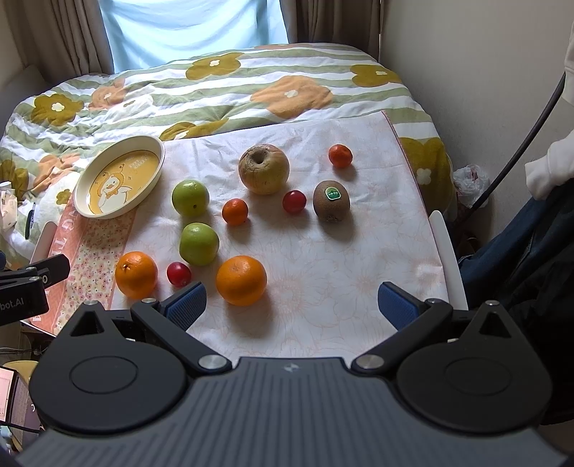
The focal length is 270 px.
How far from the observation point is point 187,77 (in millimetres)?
1010

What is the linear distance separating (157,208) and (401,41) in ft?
4.324

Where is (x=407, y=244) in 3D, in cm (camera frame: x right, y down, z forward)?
(15.8, 3.0, 33.6)

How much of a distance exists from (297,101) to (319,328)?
78.0cm

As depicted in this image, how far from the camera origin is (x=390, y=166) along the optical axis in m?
0.417

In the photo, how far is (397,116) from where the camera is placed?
0.748 m

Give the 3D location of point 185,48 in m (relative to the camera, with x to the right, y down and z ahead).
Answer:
(-0.648, -1.075, 1.311)

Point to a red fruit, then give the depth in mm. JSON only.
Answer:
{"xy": [294, 201], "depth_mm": 363}

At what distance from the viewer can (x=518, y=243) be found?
1.079 feet

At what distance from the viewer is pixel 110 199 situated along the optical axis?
15.69 inches

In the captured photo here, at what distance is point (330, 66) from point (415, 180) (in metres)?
0.875

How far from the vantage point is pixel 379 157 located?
431 mm

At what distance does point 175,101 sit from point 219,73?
23.6cm

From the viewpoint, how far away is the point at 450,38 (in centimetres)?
68.5

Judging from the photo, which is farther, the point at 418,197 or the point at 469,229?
the point at 469,229

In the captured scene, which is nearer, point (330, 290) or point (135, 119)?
point (330, 290)

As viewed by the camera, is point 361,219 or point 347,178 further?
point 347,178

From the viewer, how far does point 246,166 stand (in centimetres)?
35.9

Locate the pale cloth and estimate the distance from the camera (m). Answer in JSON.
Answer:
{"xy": [323, 280], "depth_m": 0.319}
